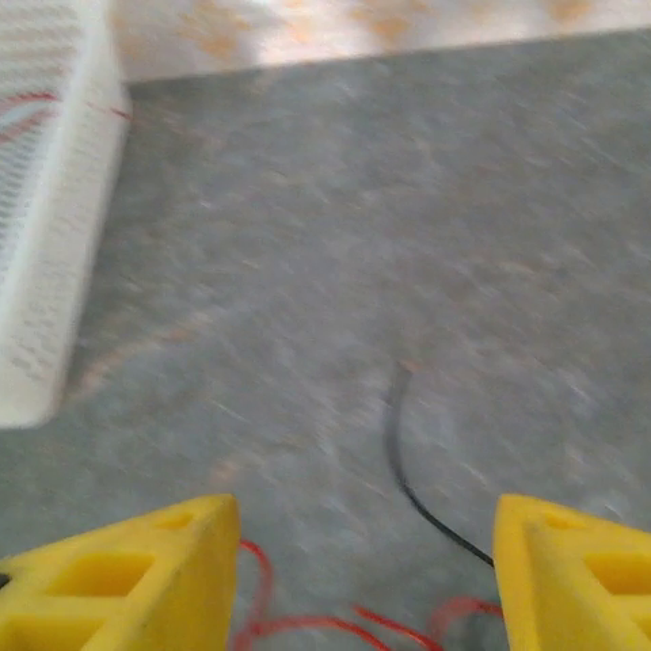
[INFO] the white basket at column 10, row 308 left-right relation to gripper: left
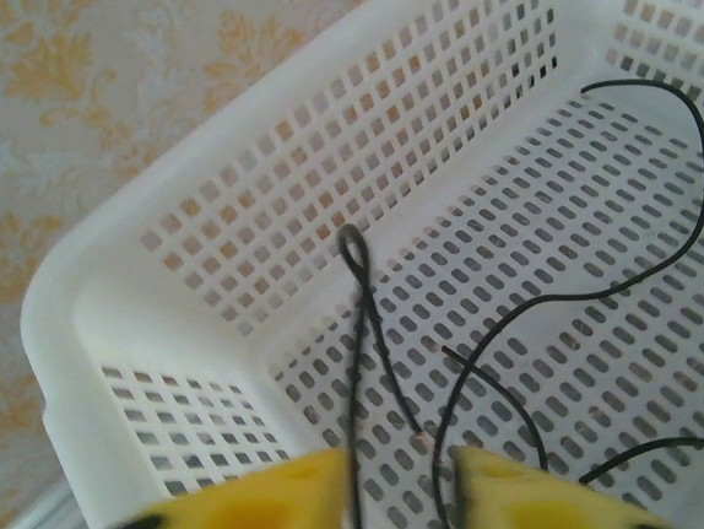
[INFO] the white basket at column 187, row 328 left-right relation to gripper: left
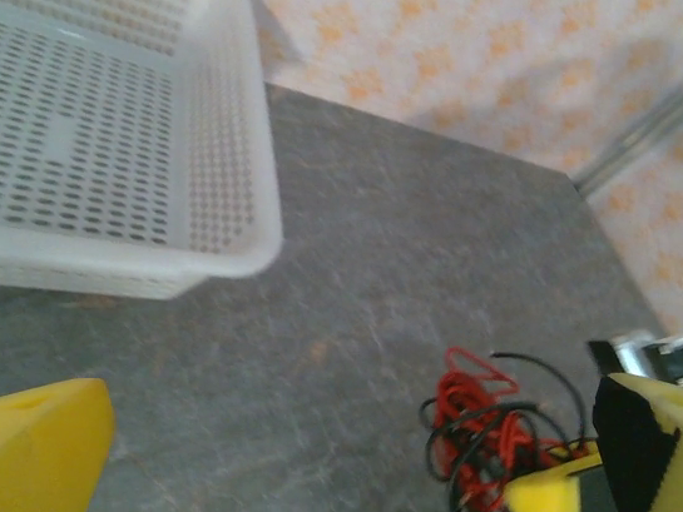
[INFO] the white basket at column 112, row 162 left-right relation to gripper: left
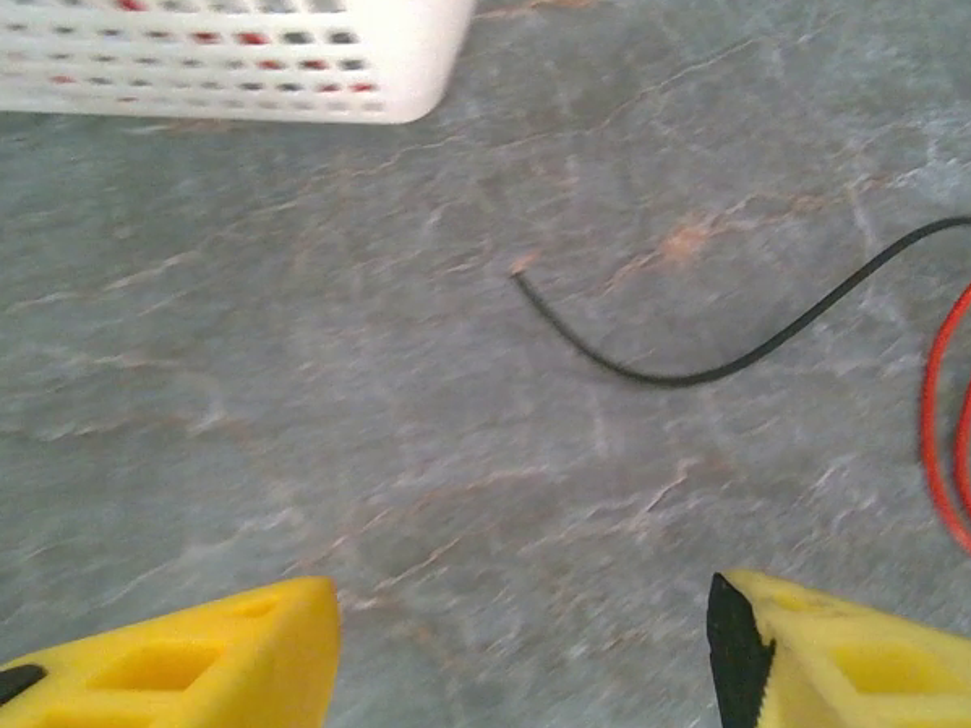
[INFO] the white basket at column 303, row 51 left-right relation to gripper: left
